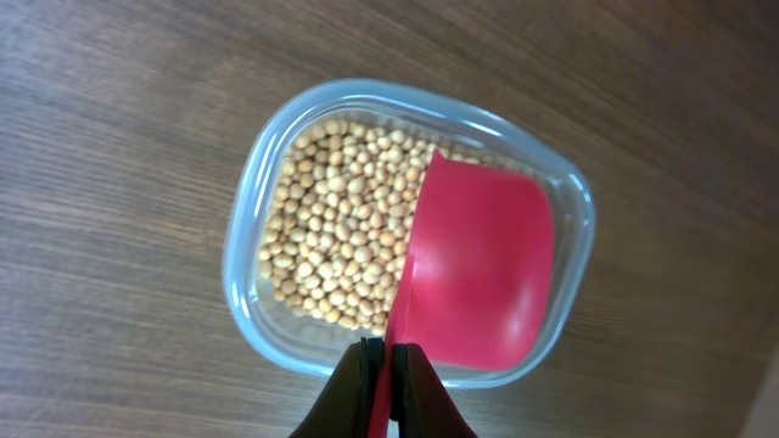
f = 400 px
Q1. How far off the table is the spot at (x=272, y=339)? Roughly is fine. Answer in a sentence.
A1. Its height is 7 cm.

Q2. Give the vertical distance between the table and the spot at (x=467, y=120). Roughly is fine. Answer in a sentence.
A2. It's 7 cm up.

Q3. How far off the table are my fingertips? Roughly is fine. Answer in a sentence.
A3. I'd estimate 13 cm.

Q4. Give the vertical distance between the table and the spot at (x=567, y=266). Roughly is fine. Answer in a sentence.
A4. Its height is 7 cm.

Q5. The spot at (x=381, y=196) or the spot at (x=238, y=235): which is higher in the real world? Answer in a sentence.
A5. It's the spot at (x=238, y=235).

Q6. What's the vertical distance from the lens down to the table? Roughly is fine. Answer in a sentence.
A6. It's 21 cm up.

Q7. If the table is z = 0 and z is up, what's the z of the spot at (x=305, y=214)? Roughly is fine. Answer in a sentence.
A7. It's 5 cm up.

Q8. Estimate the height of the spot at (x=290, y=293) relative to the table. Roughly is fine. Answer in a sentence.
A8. It's 5 cm up.

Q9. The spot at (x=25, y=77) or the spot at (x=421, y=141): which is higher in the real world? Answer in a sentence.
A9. It's the spot at (x=421, y=141).

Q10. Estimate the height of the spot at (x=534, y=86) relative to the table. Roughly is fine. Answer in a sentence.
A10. Its height is 0 cm.

